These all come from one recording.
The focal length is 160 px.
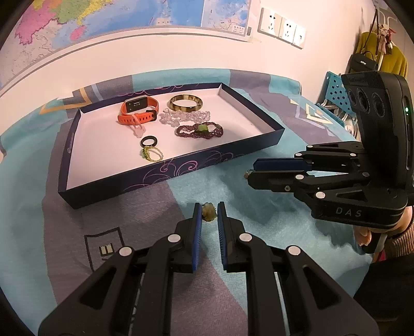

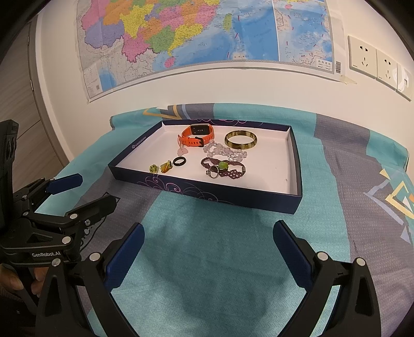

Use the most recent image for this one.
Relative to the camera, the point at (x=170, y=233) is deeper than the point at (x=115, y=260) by 4.2 inches.
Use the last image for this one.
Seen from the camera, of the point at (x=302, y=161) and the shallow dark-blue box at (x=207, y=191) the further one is the point at (x=302, y=161).
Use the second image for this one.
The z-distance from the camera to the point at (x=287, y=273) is 4.5 inches.
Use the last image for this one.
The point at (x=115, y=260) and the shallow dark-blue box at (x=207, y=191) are 5.3 inches apart.
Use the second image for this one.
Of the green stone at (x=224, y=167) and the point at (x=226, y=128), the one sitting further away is the point at (x=226, y=128).
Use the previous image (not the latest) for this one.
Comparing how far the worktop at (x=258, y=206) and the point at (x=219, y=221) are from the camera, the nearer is the point at (x=219, y=221).
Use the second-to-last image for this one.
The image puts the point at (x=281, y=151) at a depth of 9.0 inches.
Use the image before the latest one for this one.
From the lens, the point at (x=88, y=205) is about 5.0 inches away.
